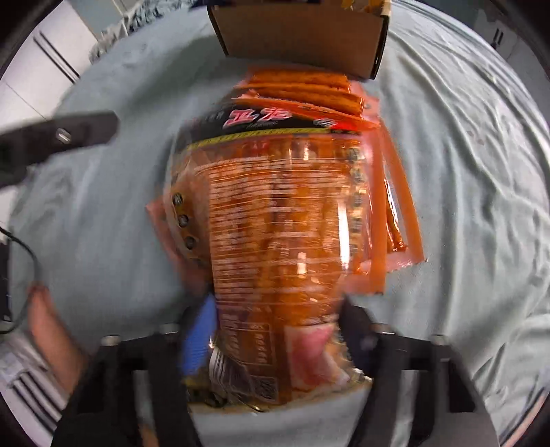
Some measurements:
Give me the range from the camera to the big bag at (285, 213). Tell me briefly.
Looks like 3.4 inches.
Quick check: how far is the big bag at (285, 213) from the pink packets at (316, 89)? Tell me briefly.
3.4 inches or so.
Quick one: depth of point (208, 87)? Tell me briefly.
The depth is 5.4 inches.
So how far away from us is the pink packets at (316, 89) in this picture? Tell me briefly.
4.2 inches, roughly.
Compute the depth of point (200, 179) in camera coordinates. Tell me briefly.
It's 3.7 inches away.
